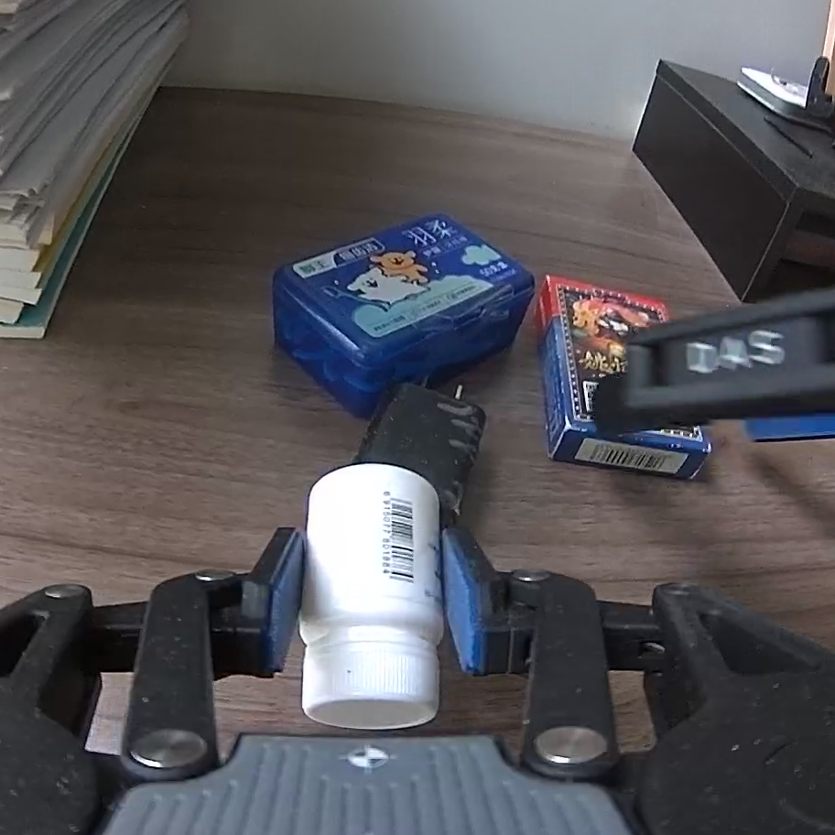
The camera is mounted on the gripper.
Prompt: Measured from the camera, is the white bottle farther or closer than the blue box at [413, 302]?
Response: closer

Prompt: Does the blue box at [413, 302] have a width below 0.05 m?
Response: no

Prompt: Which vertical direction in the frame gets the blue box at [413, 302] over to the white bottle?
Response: down

